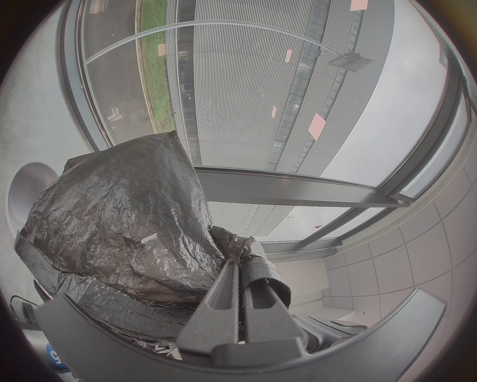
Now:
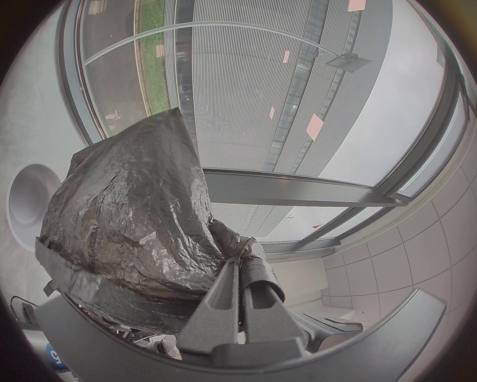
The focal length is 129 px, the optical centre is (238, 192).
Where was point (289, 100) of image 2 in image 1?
[291, 100]
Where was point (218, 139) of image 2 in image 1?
[219, 139]
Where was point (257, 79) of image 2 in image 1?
[259, 78]
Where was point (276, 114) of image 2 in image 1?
[278, 113]
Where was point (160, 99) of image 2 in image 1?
[162, 97]
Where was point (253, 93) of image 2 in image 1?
[254, 92]
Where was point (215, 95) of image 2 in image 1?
[216, 94]
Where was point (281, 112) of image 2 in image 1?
[282, 112]
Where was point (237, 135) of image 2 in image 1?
[239, 134]
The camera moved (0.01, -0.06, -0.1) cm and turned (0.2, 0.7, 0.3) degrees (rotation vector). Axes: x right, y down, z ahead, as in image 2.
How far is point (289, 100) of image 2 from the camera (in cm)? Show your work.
In image 1: (291, 100)
Lens distortion: too large to triangulate
Depth by eye ≈ 40.1 cm
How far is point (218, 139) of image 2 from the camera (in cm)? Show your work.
In image 1: (219, 139)
Lens distortion: small
With the camera's turn undone = (219, 139) rotated by (-0.2, -0.7, -0.3) degrees = (217, 140)
Parallax in x = 217 - 218 = -1 px, too small to triangulate
Depth by eye ≈ 53.5 cm
